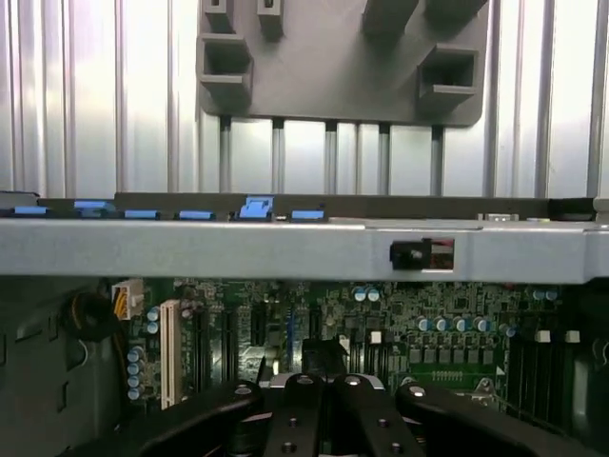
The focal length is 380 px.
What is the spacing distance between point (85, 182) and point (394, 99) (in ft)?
0.781

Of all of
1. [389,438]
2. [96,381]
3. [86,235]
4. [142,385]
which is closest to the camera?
[389,438]

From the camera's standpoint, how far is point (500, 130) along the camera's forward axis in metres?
0.279

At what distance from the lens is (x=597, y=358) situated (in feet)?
0.814

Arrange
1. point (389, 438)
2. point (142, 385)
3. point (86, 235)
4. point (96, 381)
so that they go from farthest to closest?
point (142, 385) → point (96, 381) → point (86, 235) → point (389, 438)

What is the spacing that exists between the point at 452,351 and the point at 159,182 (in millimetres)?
246

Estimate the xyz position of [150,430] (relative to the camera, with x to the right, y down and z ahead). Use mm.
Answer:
(-33, 43, 80)

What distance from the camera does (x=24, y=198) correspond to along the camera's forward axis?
0.259 metres

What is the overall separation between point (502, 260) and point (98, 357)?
246mm

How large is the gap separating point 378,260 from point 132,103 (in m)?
0.245

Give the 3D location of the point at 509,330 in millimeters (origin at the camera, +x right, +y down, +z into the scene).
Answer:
(143, 68, 259)

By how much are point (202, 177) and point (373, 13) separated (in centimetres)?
16.4

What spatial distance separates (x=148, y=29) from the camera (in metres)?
0.274

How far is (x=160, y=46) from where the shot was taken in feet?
0.902

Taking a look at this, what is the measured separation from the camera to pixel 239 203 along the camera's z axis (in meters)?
0.266

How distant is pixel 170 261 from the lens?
0.374 feet

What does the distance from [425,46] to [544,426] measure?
0.288 meters

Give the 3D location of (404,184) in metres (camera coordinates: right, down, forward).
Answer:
(0.076, -0.036, 0.281)

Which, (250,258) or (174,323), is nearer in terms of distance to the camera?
(250,258)

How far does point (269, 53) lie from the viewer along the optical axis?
0.888 ft

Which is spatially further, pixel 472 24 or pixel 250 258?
pixel 472 24

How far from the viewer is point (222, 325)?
265 millimetres

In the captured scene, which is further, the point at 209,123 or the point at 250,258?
the point at 209,123
